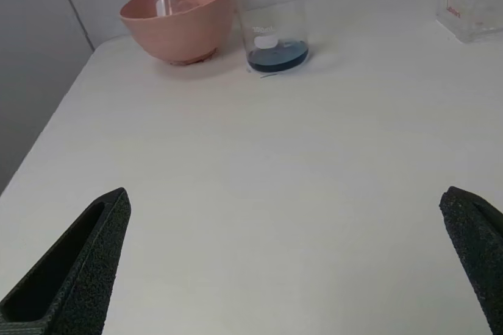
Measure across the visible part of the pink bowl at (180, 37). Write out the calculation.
Real size ≈ 12.2 cm
Edges: (129, 30), (230, 30)
Size in pixels = 230 − 129 = 101 px
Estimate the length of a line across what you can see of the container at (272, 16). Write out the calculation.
Real size ≈ 7.0 cm
Edges: (243, 35), (306, 29)
Size in pixels = √((306 − 243)² + (35 − 29)²) = 63 px
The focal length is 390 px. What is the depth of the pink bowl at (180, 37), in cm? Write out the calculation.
Distance from the camera = focal length × real size / size in pixels = 390 × 12.2 / 101 = 47.1 cm
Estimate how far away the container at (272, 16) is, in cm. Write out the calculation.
Distance from the camera = focal length × real size / size in pixels = 390 × 7.0 / 63 = 43.3 cm
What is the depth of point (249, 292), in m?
0.252
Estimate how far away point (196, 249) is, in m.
0.286
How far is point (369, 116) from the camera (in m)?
0.360
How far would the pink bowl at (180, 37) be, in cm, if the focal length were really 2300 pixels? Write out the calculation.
Distance from the camera = focal length × real size / size in pixels = 2300 × 12.2 / 101 = 277.8 cm
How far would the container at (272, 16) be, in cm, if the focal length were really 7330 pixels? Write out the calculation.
Distance from the camera = focal length × real size / size in pixels = 7330 × 7.0 / 63 = 814.4 cm
